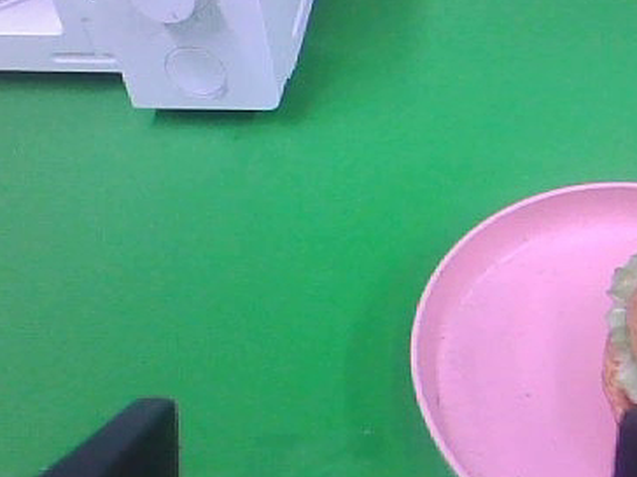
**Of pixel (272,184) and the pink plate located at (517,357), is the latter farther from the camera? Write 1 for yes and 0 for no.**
0

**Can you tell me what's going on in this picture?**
A pink plate with a food-like item on it sits on a green surface, with a white object with round knob-like parts at the top left and dark gripper tips at the bottom edge.

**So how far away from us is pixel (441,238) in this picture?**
approximately 464 mm

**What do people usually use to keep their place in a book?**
A bookmark

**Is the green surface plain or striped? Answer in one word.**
Plain

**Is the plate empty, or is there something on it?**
The plate has something on it that looks like food, partly cut off at the right edge.

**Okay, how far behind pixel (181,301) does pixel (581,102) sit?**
approximately 69 mm

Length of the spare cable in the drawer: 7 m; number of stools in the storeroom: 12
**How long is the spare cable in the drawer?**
The spare cable in the drawer is 7 m long.

